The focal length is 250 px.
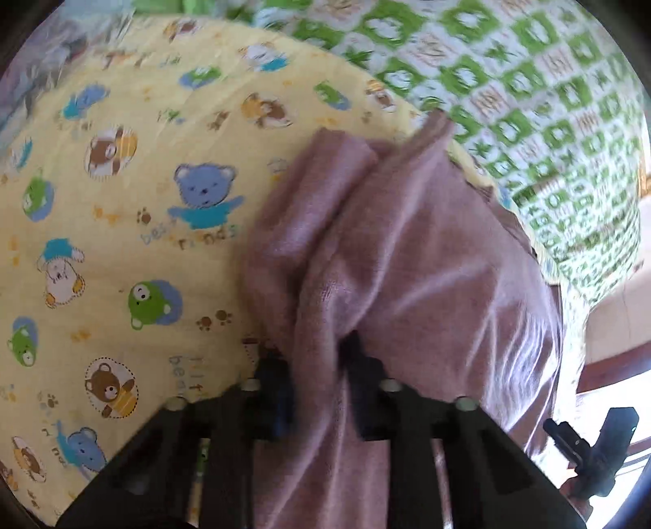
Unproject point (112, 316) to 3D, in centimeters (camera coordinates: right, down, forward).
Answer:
(-9.3, 1.9, 8.3)

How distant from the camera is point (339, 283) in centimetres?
9.5

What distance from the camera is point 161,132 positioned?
9.6cm

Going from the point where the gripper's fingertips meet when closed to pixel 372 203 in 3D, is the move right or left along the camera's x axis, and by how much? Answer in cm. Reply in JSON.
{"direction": "right", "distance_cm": 2.3}

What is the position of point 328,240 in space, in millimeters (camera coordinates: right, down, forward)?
(4, -14, 104)

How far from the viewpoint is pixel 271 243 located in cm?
10.1

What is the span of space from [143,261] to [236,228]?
0.047m

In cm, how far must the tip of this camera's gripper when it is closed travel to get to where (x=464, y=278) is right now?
9.3

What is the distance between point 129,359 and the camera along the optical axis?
0.084 meters

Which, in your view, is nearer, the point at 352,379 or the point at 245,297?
the point at 352,379

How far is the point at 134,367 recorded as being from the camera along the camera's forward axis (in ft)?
0.276

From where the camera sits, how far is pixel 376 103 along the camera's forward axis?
16.2 centimetres

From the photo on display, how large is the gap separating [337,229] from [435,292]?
0.064 m

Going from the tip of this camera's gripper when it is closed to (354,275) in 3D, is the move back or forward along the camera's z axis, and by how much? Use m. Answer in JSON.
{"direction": "back", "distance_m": 0.031}

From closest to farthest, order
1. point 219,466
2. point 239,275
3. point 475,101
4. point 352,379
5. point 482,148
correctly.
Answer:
1. point 219,466
2. point 352,379
3. point 239,275
4. point 475,101
5. point 482,148

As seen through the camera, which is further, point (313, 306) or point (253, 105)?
point (253, 105)

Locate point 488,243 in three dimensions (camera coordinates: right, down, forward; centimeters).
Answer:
(12.2, -2.1, 15.2)

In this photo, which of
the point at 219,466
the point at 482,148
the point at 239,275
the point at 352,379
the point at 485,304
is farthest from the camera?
the point at 482,148

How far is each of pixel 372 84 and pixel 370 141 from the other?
2.93 inches

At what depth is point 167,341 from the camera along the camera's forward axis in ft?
0.306

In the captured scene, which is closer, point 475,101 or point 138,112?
point 138,112

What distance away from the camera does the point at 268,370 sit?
3.33 inches

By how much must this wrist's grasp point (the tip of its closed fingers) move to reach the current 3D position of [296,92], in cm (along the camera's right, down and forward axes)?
(-1.5, -15.4, 0.2)

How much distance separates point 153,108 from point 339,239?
5.03 inches

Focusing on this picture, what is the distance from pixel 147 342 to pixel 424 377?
0.446 ft

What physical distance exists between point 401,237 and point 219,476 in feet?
0.398

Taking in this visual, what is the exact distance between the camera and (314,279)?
9.6 cm
